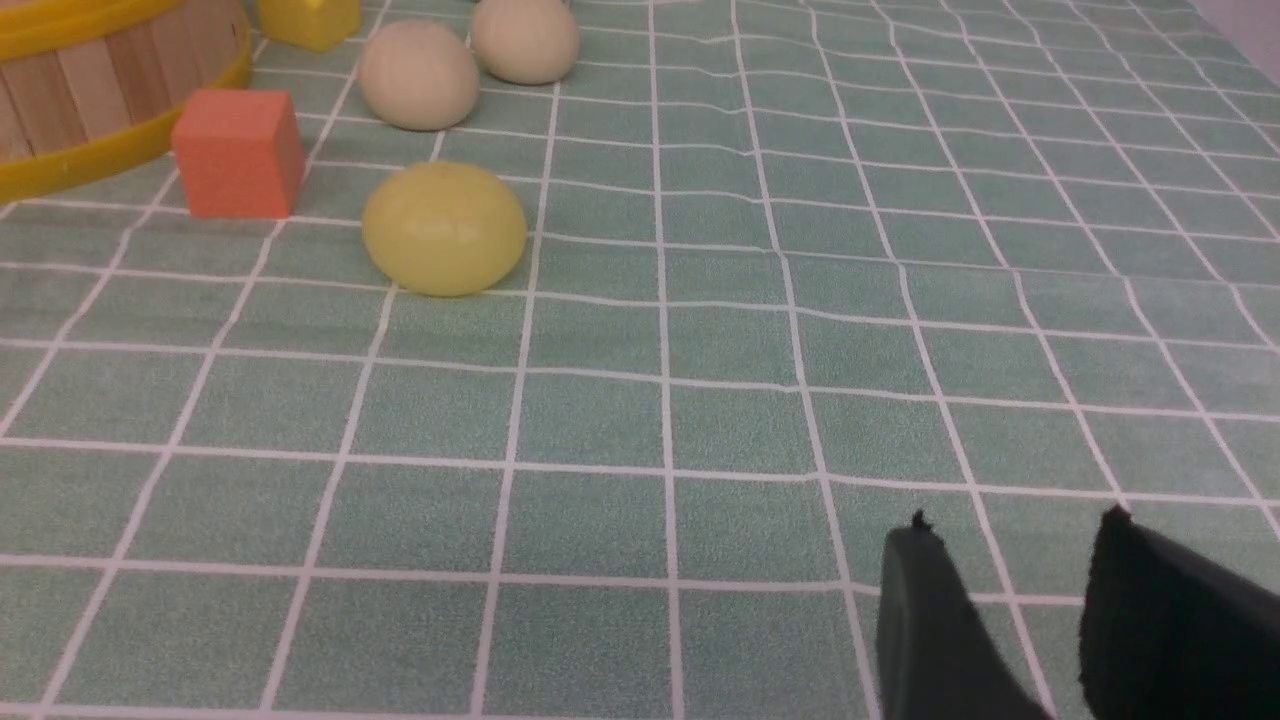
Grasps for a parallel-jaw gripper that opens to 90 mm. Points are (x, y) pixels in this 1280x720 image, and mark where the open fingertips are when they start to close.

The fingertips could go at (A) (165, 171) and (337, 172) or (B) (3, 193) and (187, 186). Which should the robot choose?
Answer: A

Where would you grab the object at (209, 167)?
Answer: [[171, 175], [326, 178]]

